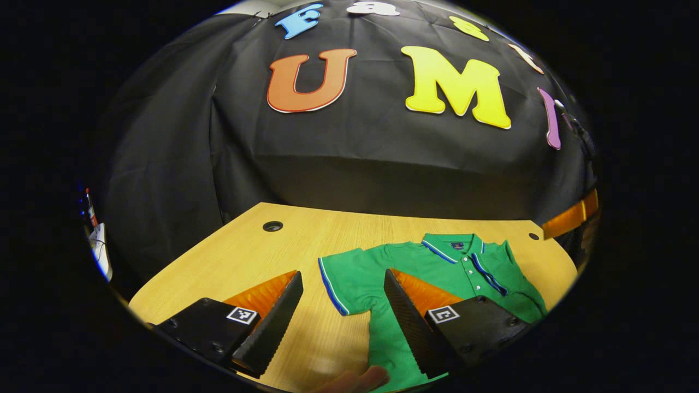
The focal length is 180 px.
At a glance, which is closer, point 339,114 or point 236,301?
point 236,301

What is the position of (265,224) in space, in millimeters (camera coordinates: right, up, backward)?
(-219, -74, -419)

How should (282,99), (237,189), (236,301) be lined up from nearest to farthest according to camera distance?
(236,301) → (282,99) → (237,189)

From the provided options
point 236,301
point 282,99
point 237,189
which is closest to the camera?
point 236,301

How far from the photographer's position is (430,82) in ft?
1.117

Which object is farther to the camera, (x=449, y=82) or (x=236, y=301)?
(x=449, y=82)

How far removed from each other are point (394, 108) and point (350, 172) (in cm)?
23.7

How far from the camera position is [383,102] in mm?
398

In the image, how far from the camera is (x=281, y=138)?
1.548ft

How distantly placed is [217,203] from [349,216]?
0.513 m

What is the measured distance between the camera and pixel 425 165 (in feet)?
1.400

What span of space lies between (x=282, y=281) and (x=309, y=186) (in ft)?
1.397

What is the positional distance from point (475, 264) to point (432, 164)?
303 mm

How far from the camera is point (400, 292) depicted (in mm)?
102

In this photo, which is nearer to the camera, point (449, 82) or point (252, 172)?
point (449, 82)

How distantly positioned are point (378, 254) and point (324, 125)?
39.7 centimetres

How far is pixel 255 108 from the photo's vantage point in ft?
1.477

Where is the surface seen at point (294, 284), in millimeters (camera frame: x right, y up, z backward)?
(-43, -76, -118)

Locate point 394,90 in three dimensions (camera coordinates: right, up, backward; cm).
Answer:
(12.6, 34.2, -38.0)

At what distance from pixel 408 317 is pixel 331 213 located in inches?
17.62

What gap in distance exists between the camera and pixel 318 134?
0.455 m

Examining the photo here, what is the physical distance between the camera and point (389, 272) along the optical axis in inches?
5.38

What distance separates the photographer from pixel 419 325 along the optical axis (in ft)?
0.203
